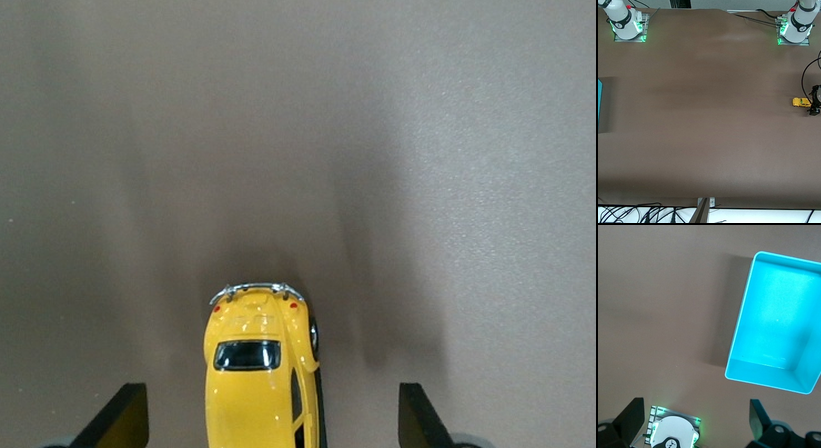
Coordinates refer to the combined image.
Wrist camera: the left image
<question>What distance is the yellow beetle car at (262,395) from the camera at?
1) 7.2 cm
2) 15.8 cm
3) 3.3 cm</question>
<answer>2</answer>
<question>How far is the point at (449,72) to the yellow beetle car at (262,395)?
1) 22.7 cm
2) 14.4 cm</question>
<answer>2</answer>
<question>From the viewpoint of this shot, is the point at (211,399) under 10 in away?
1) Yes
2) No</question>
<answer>1</answer>
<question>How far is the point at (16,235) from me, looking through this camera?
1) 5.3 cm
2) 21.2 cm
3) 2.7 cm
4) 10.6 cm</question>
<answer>2</answer>
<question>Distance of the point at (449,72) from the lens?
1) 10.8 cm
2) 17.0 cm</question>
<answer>2</answer>
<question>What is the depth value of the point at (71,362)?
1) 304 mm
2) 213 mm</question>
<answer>2</answer>
